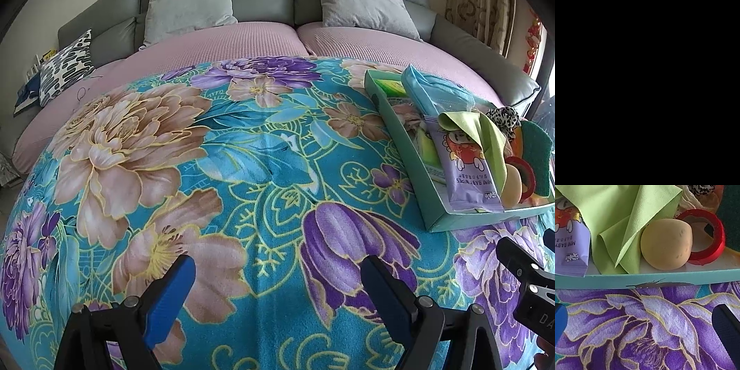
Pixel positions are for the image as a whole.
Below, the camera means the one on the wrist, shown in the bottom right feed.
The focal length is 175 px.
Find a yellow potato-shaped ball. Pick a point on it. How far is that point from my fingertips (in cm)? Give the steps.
Where the fingertips would meet: pixel (639, 302), depth ≈ 12.9 cm
Yellow potato-shaped ball: pixel (666, 244), depth ≈ 14.9 cm
Ahead = object depth - fingertip depth = 14.9 - 12.9 = 2.0 cm
Right of the fingertips ≈ 2.3 cm
Down from the fingertips ≈ -4.4 cm
Straight-line distance = √(ahead² + right² + down²) = √(2.0² + 2.3² + (-4.4)²) = 5.4 cm
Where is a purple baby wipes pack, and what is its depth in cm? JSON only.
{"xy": [562, 243], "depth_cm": 13.6}
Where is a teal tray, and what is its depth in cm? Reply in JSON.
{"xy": [692, 278], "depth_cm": 14.3}
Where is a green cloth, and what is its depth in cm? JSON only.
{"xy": [626, 203], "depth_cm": 17.2}
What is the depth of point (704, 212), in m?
0.158
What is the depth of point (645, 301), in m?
0.154
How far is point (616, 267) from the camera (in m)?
0.162
